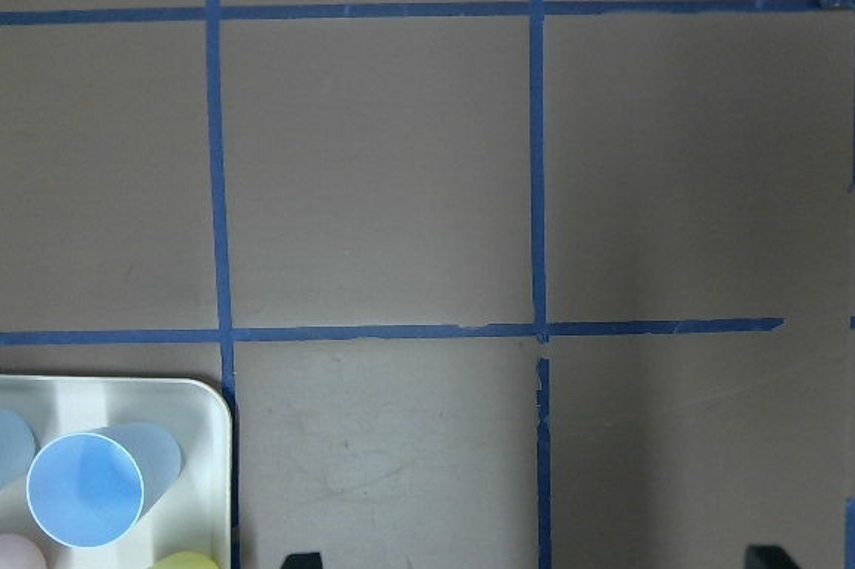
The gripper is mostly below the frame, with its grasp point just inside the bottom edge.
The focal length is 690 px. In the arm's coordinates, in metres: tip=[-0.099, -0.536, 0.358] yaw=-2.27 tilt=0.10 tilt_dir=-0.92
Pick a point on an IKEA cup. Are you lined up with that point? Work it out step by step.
IKEA cup: at (93, 481)
Spot straight below the gripper: (488, 385)
Gap right in the picture ≈ -0.284 m
Gap up in the picture ≈ -0.057 m
Picture right, in the arm's axes = (cos(yaw), sin(yaw)) = (cos(-2.27), sin(-2.27)) = (-0.644, -0.765)
Picture up, in the arm's axes = (-sin(yaw), cos(yaw)) = (0.765, -0.644)
Move = gap right × picture right + gap up × picture up = -0.284 × (-0.644, -0.765) + (-0.057) × (0.765, -0.644) = (0.139, 0.254) m
Goal = tip + move = (-0.099, -0.536) + (0.139, 0.254) = (0.040, -0.282) m
Distance to move = √(0.139² + 0.254²) = 0.290 m
Lined up (within 0.02 m)? 0.290 ≥ 0.02, so no
